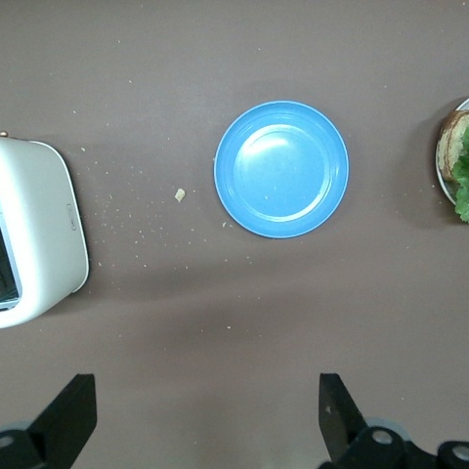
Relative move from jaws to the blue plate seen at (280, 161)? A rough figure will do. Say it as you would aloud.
right eight centimetres, up fourteen centimetres and forward forty-two centimetres
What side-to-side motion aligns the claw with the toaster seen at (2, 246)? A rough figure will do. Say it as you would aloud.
left twenty-six centimetres
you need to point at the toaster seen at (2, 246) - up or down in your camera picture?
up
